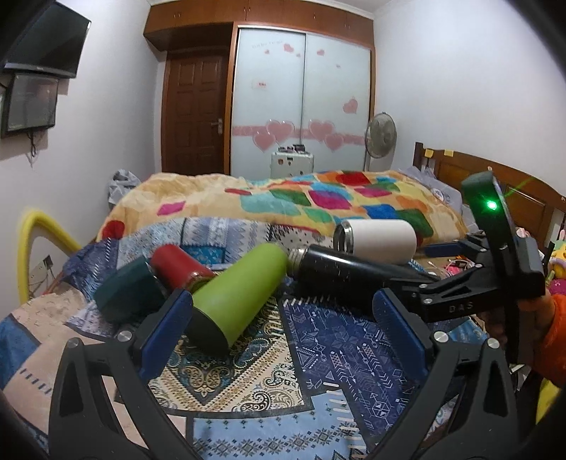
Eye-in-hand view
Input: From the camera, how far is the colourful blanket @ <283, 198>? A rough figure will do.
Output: 72 cm
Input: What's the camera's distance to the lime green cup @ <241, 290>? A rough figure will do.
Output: 22 cm
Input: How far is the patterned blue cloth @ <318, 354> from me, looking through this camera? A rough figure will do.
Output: 20 cm
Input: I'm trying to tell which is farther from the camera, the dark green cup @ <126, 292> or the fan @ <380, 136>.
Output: the fan
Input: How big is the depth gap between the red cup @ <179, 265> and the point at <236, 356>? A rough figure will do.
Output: 6 cm
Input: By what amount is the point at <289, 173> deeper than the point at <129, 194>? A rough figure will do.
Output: 115 cm
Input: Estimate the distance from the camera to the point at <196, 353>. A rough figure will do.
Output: 19 cm
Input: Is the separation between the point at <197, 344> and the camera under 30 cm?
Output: yes
